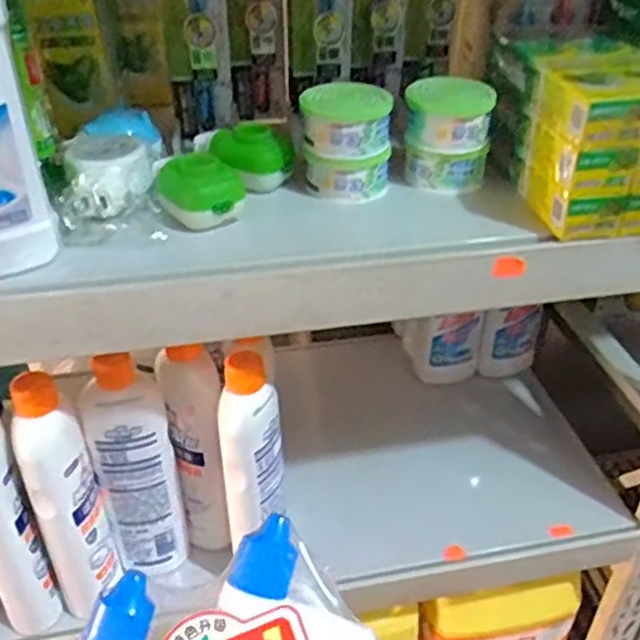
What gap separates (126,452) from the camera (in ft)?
1.993

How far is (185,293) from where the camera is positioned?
469 mm

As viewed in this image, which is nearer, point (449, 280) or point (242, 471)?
point (449, 280)

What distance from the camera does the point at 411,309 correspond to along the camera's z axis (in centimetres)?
50.4

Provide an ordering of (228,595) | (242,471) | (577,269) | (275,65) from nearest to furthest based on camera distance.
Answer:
(228,595) → (577,269) → (242,471) → (275,65)

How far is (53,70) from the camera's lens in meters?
0.609

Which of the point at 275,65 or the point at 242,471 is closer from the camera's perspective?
the point at 242,471

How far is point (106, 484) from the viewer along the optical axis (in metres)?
0.624

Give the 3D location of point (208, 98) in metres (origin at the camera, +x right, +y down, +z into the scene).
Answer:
(-0.095, -0.189, 0.614)

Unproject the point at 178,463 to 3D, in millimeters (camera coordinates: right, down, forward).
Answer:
(-130, 133, 657)

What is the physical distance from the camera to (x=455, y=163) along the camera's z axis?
0.546m

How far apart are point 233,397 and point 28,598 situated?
0.870 ft

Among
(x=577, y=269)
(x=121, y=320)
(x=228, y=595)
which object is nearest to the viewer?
(x=228, y=595)

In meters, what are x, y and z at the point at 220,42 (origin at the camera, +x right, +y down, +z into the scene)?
(-0.083, -0.232, 0.601)

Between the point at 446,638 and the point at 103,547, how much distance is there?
44.2cm

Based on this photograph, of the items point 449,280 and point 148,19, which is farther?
point 148,19

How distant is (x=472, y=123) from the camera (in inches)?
20.67

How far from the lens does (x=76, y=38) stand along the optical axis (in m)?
0.601

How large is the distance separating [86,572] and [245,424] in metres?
0.207

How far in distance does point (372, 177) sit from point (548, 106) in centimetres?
13.5

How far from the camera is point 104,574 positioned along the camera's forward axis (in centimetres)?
64.9

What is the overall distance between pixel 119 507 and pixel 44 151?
31.2 cm

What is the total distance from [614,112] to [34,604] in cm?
61.0
